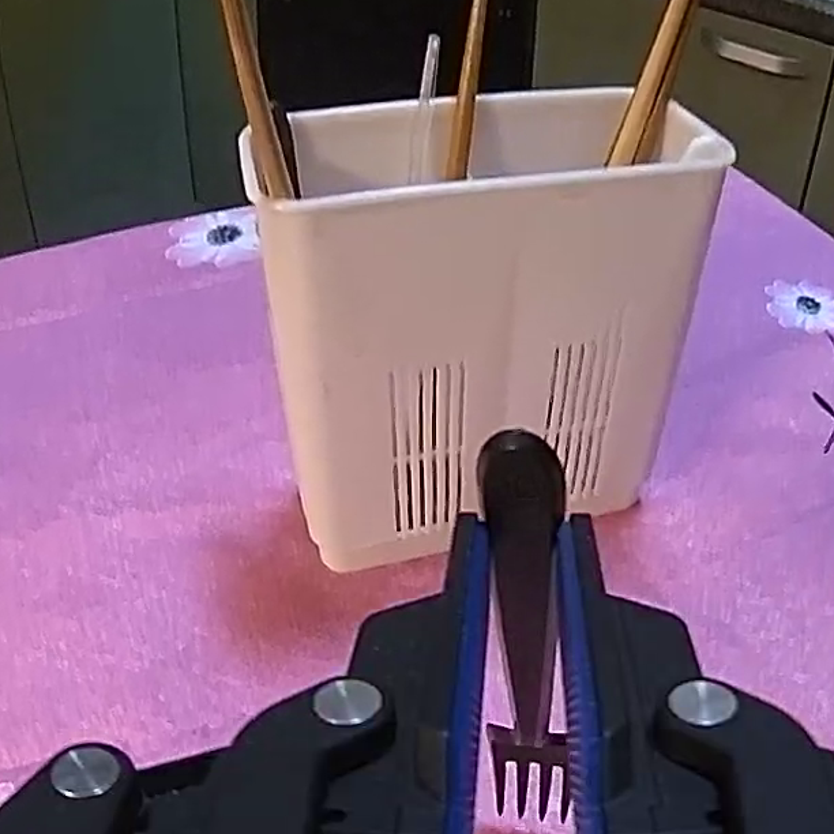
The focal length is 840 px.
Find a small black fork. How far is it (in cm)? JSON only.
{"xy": [523, 616], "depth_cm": 12.7}
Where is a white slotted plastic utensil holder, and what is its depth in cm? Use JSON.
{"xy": [487, 344], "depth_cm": 25.2}
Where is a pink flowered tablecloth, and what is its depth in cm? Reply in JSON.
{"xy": [64, 480], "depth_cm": 32.0}
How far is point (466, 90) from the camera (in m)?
0.26
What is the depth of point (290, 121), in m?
0.25
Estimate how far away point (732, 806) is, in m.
0.07
